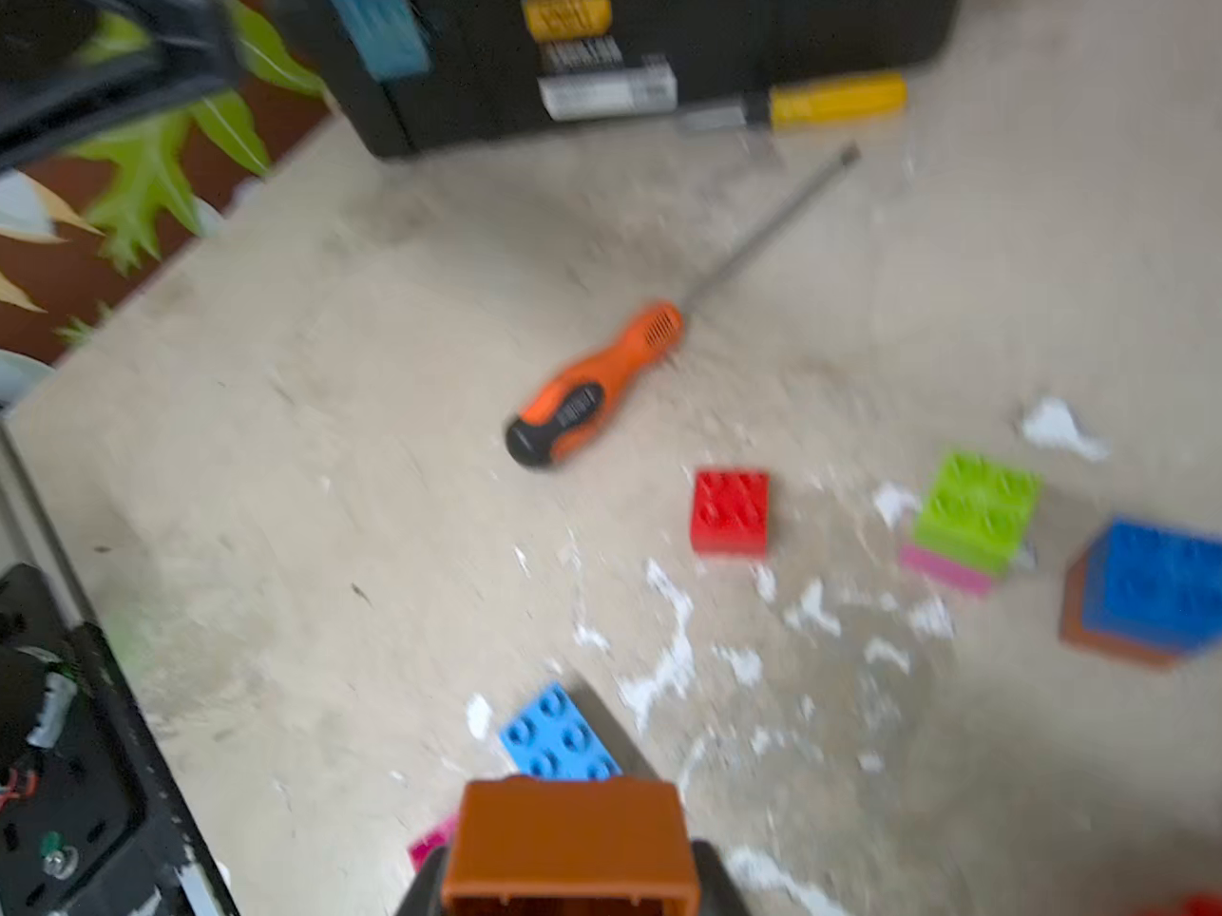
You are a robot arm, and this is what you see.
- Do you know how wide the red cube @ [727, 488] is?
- 0.031 m.
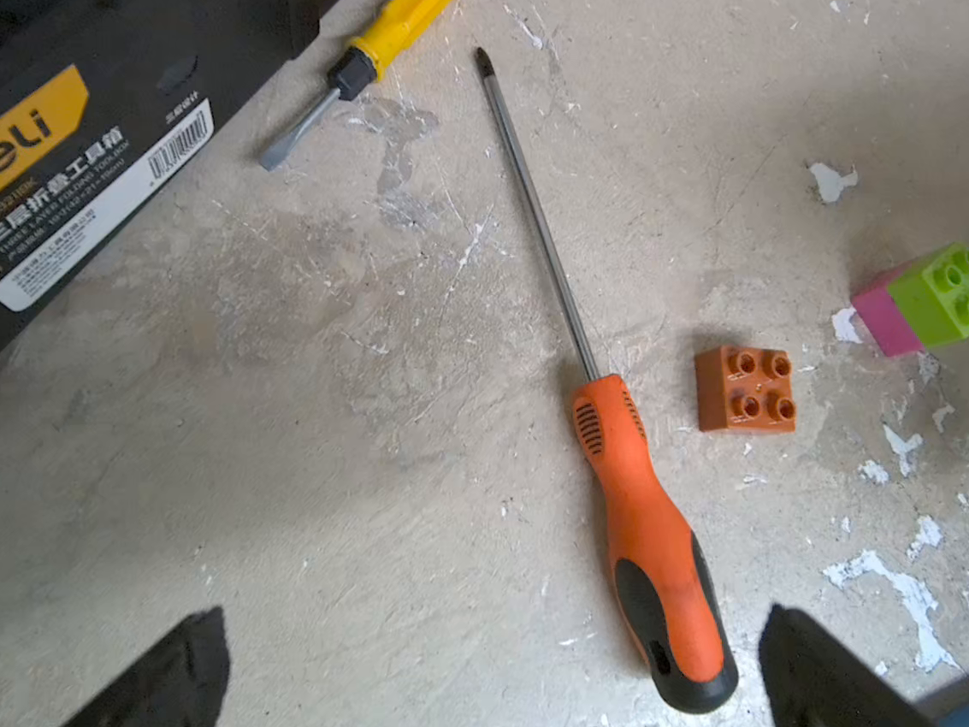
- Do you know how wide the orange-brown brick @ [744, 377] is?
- 0.037 m.
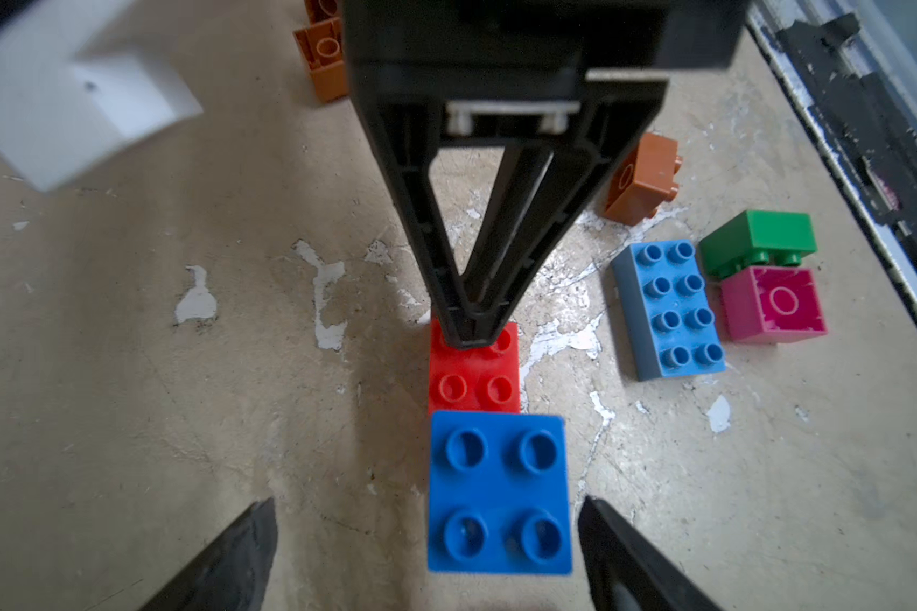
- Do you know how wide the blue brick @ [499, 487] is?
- 0.032 m.
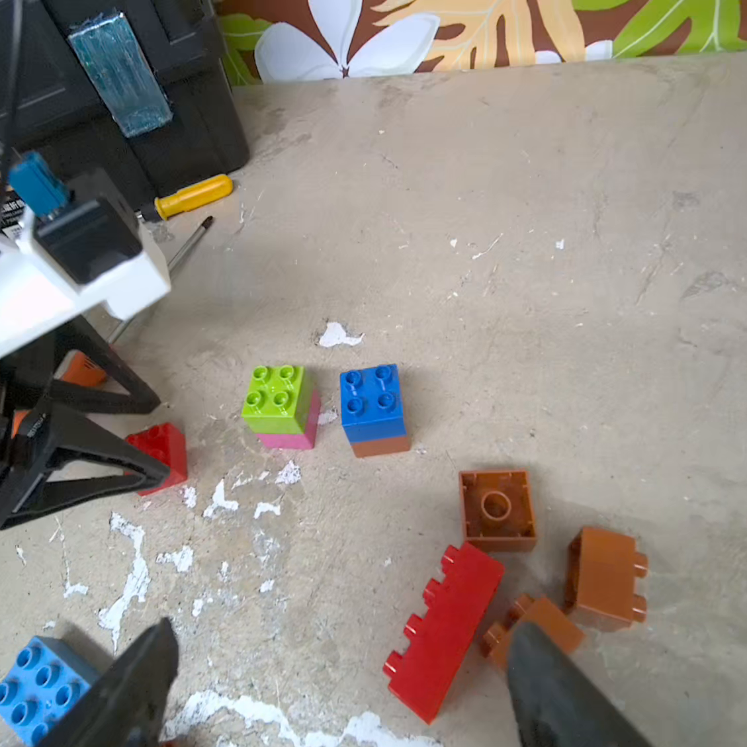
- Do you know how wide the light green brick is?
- 0.035 m.
